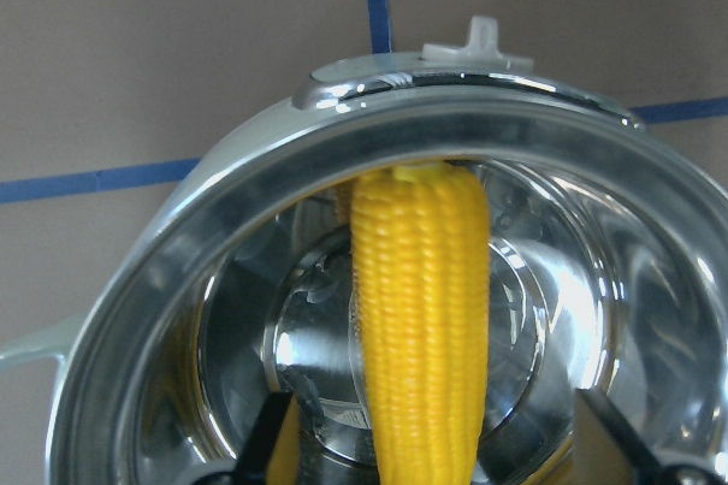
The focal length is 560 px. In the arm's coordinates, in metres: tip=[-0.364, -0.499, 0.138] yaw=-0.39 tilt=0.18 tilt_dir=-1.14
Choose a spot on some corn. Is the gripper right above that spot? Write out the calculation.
Corn: pixel (418, 216)
Where the gripper would land: (408, 349)
Offset right in the picture ≈ 0.002 m
Offset up in the picture ≈ 0.050 m
Picture right, in the arm's axes = (cos(yaw), sin(yaw)) = (cos(-0.39), sin(-0.39)) = (0.925, -0.380)
Picture up, in the arm's axes = (-sin(yaw), cos(yaw)) = (0.380, 0.925)
Move = offset right × picture right + offset up × picture up = 0.002 × (0.925, -0.380) + 0.050 × (0.380, 0.925) = (0.021, 0.045) m
Target = tip + move = (-0.364, -0.499) + (0.021, 0.045) = (-0.343, -0.454) m
Length of the move = √(0.021² + 0.045²) = 0.050 m
Lined up (within 0.02 m)? 0.050 ≥ 0.02, so no
